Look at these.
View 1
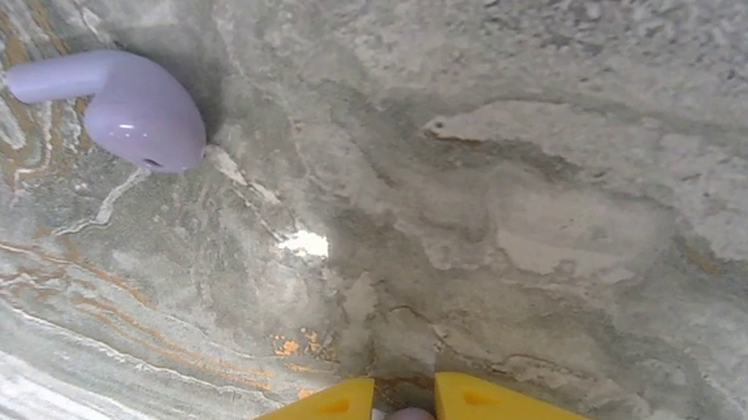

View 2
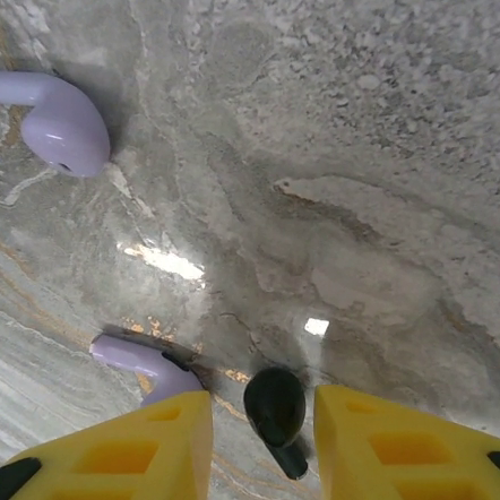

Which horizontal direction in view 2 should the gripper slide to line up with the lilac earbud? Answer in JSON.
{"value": "left"}
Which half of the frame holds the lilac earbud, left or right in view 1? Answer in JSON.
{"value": "left"}
